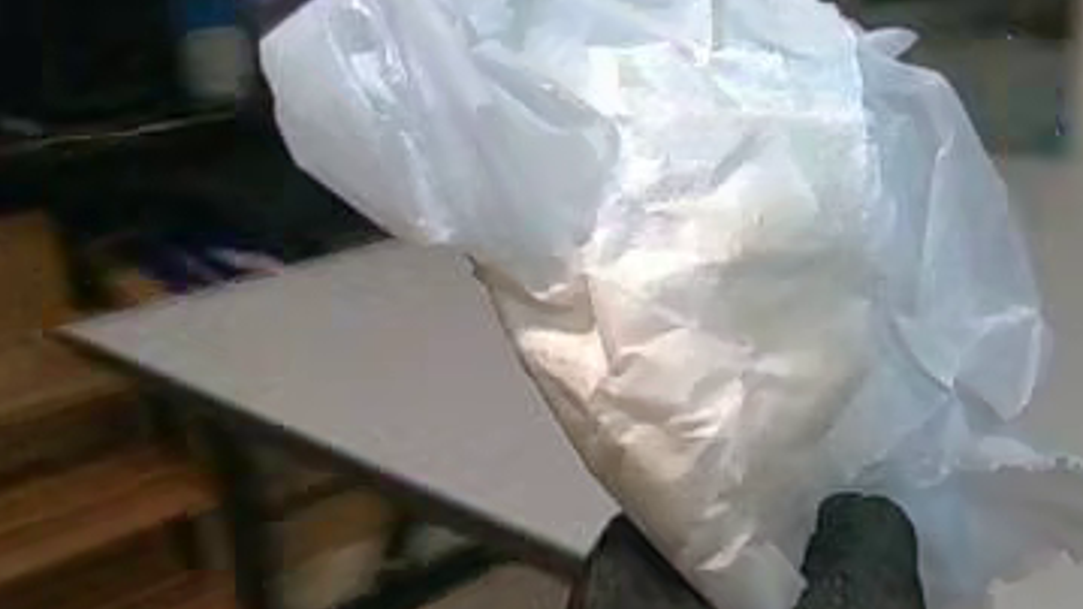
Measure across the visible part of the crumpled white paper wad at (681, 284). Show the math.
Real size ≈ 4.0 cm
Edge pixels: (550, 407), (917, 66)
Size in the image = √((917 - 550)² + (407 - 66)²) = 501 px
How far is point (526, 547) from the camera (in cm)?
43.3
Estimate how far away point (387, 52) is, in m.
0.090
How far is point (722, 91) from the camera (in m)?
0.092
